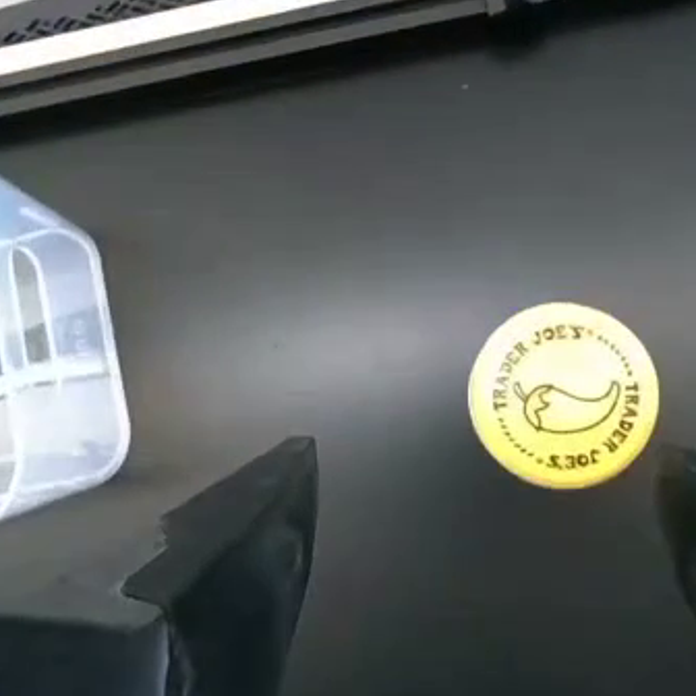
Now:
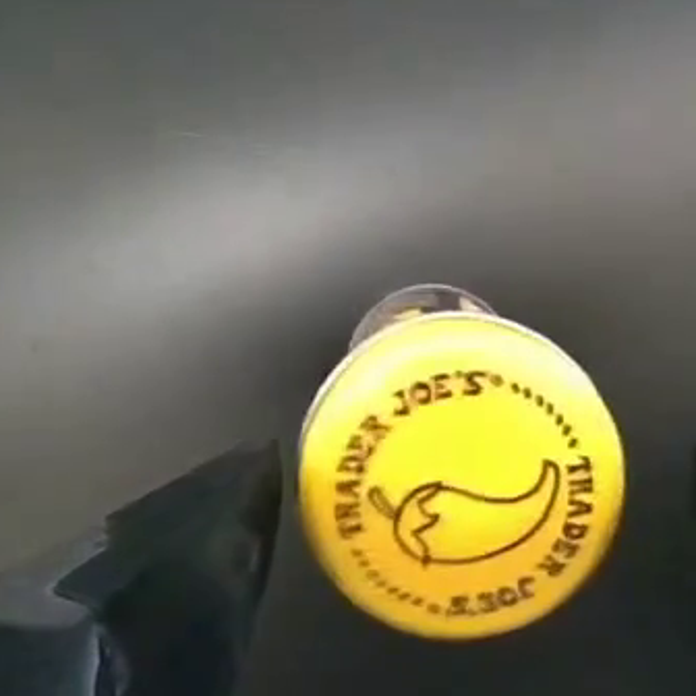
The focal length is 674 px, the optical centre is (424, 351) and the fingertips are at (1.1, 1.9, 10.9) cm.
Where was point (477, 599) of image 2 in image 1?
[564, 459]
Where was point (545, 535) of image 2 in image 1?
[608, 425]
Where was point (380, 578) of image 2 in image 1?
[511, 437]
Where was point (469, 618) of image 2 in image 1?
[558, 470]
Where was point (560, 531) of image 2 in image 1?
[617, 424]
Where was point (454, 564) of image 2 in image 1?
[554, 433]
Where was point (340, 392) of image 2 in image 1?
[503, 334]
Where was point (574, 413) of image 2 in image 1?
[632, 357]
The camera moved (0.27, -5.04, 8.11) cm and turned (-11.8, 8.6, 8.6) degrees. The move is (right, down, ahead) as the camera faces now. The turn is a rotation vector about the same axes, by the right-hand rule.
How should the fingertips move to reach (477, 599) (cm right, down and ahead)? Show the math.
Same point in image 1: (564, 459)
Lens distortion: small
With the camera's turn undone = (564, 459) rotated by (11.8, -8.6, -8.6) degrees = (464, 305)
Parallax in y = 305 - 599 = -294 px
Pixels from centre = 305 - 351 = -46 px
Depth = (focal length · move down - pixels from centre · move ahead) / parallax = (674 · (-5.04) - (-46) · 8.11) / (-294) = (-3396.96 - (-373.06)) / (-294) = -3023.9 / (-294) = 10.3 cm
Right of the camera = (x - centre x) · depth / focal length = (477 - 424) · 10.3 / 674 = 0.8 cm
Down from the camera = (y - centre y) · depth / focal length = (599 - 351) · 10.3 / 674 = 3.8 cm
Offset = (right, down, depth) - fingertips = (0.8, 3.8, 10.3) - (1.1, 1.9, 10.9) = (-0.3, 1.9, -0.6) cm
If I closed now, would that point be between the fingertips? maybe
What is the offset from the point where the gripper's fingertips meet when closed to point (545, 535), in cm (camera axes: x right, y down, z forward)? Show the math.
Same point in image 1: (608, 425)
Lens distortion: small
With the camera's turn undone = (608, 425) rotated by (11.8, -8.6, -8.6) degrees = (502, 266)
Parallax in y = 266 - 535 = -269 px
Pixels from centre = 266 - 351 = -85 px
Depth = (focal length · move down - pixels from centre · move ahead) / parallax = (674 · (-5.04) - (-85) · 8.11) / (-269) = (-3396.96 - (-689.35)) / (-269) = -2707.61 / (-269) = 10.1 cm
Right of the camera = (x - centre x) · depth / focal length = (545 - 424) · 10.1 / 674 = 1.8 cm
Down from the camera = (y - centre y) · depth / focal length = (535 - 351) · 10.1 / 674 = 2.8 cm
Offset = (right, down, depth) - fingertips = (1.8, 2.8, 10.1) - (1.1, 1.9, 10.9) = (0.7, 0.9, -0.8) cm
If I closed now, would that point be between the fingertips? yes
